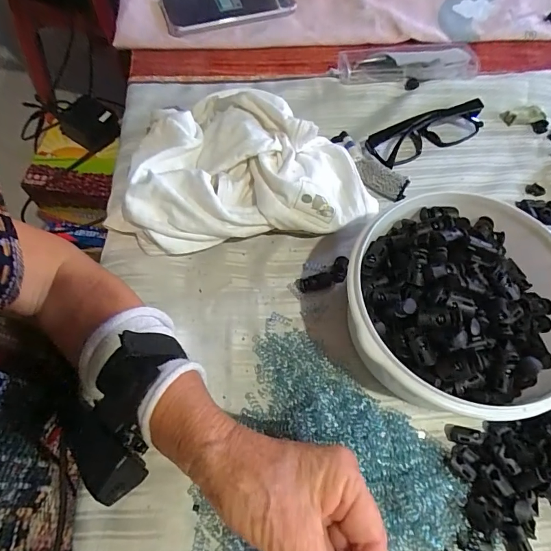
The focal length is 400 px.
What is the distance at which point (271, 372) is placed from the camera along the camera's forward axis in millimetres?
312

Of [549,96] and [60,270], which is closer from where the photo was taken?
[60,270]

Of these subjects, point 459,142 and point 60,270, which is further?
point 459,142

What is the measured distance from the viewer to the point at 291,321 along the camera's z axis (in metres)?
0.333

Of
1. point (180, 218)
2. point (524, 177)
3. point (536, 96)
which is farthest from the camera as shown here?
point (536, 96)

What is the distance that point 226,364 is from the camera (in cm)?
31.8

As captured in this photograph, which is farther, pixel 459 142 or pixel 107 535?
pixel 459 142

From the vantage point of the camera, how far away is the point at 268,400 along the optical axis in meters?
0.302

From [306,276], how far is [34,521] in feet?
0.898

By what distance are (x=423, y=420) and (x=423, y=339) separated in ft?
0.258

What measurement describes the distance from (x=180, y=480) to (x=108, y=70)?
670mm

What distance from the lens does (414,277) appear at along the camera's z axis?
0.280 metres

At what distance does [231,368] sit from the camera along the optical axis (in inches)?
12.47

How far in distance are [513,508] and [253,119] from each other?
0.364 metres

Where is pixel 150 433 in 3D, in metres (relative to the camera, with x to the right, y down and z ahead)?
(-0.077, 0.097, 0.243)

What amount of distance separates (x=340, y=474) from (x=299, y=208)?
204 mm

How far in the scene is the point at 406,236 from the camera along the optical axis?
297 mm

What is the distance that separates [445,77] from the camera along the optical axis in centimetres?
45.5

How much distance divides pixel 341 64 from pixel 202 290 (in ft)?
1.110

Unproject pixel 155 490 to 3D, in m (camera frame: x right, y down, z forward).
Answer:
(-0.081, 0.146, 0.269)

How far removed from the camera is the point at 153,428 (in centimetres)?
23.8

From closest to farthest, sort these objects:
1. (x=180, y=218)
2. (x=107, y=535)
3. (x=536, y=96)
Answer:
1. (x=107, y=535)
2. (x=180, y=218)
3. (x=536, y=96)

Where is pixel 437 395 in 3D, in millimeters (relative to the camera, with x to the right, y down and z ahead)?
(98, 73, 239)
